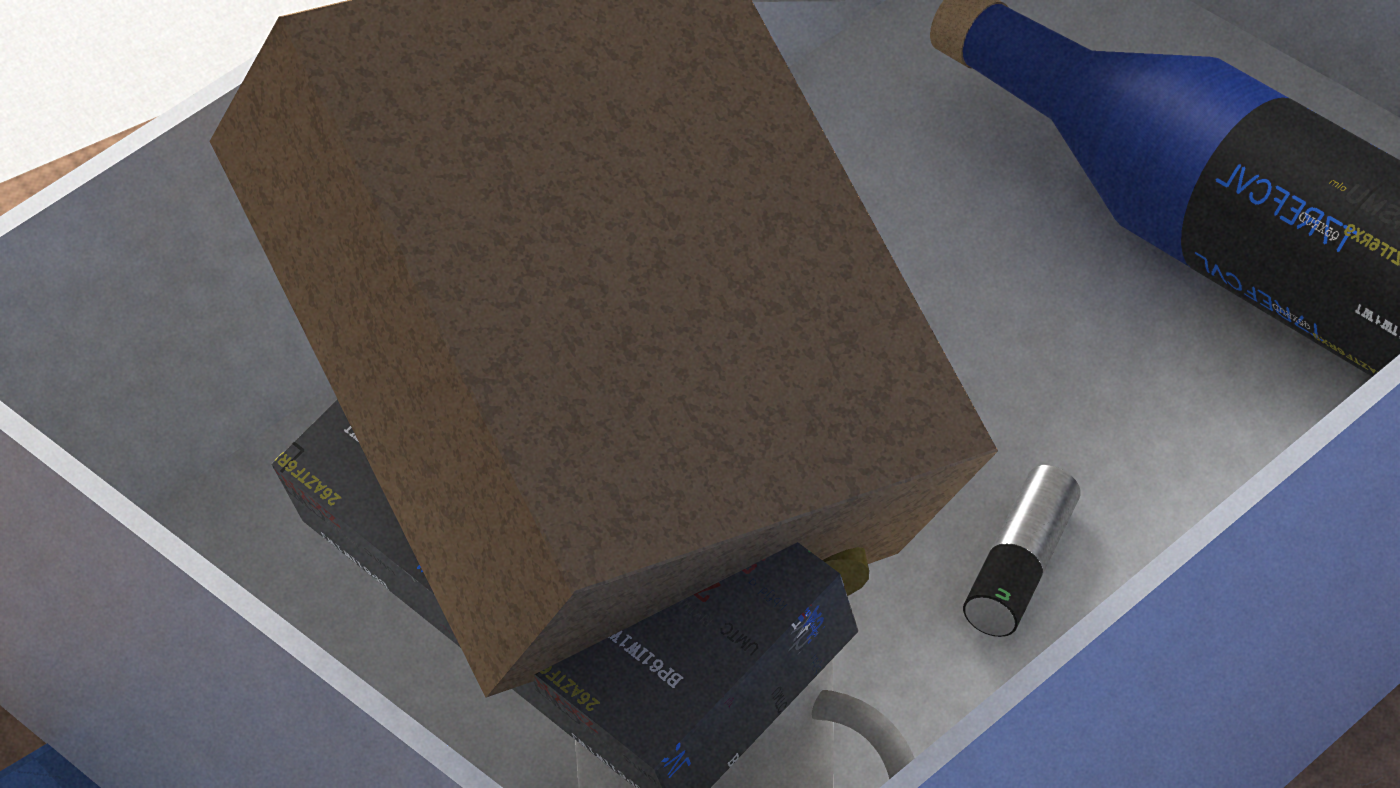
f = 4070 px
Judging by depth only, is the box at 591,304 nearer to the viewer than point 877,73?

Yes

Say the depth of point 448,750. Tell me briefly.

The camera is separated from point 448,750 by 1.22 m.

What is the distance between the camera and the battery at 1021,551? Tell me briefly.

The camera depth at the battery at 1021,551 is 1.47 m.

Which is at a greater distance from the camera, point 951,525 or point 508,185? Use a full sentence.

From the camera's viewpoint, the farther of point 951,525 and point 508,185 is point 951,525.

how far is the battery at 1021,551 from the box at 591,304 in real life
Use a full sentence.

Taking depth into account, the box at 591,304 and the battery at 1021,551 are 0.27 m apart.

